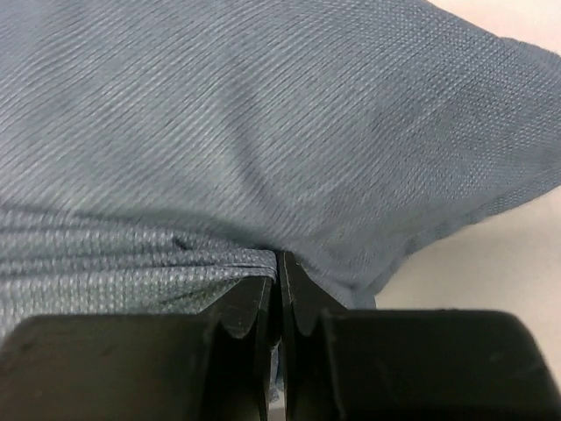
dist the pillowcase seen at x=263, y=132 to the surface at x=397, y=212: 7 centimeters
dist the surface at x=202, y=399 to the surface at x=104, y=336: 1 centimeter
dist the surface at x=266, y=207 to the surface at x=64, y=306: 8 centimeters
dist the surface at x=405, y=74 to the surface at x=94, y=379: 16 centimeters
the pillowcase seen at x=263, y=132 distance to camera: 14 centimeters
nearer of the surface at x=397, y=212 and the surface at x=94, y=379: The surface at x=94, y=379
